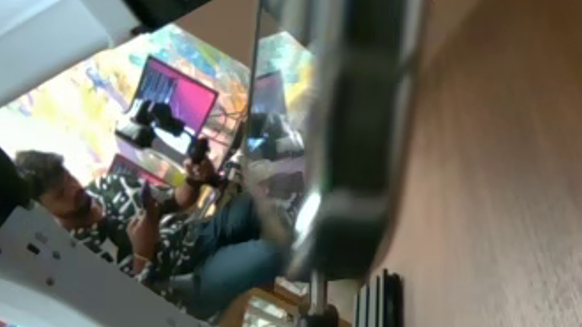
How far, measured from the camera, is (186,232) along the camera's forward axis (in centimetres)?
164.1

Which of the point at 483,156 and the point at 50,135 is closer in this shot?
the point at 483,156

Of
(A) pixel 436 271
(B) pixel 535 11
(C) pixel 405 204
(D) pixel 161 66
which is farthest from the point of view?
(D) pixel 161 66

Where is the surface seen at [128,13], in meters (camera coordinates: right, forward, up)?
(-0.068, 0.248, 0.063)

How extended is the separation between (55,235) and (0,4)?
0.582ft

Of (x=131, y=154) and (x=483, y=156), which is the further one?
(x=131, y=154)

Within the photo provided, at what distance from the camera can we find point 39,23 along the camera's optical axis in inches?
10.19

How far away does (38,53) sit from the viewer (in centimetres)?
26.8

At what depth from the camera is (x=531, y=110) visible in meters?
0.530

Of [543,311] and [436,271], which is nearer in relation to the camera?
[543,311]

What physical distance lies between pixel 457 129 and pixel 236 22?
36.0 centimetres

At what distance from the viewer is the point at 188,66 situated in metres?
2.122

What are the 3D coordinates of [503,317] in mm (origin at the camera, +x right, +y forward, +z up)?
(164, 431, -119)

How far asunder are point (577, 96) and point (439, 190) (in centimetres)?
19.8

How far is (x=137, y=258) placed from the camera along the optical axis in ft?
5.013

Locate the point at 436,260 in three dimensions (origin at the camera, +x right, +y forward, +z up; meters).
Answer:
(0.147, 0.570, -0.098)

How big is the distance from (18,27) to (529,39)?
1.672ft

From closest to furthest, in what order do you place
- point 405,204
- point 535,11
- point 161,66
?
point 535,11
point 405,204
point 161,66

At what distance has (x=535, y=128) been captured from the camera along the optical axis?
50.9cm

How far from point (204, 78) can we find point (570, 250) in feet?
6.069

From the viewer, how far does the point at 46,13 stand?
10.06 inches

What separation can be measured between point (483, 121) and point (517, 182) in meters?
0.129

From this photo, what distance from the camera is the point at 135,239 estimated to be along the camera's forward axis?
1.575m
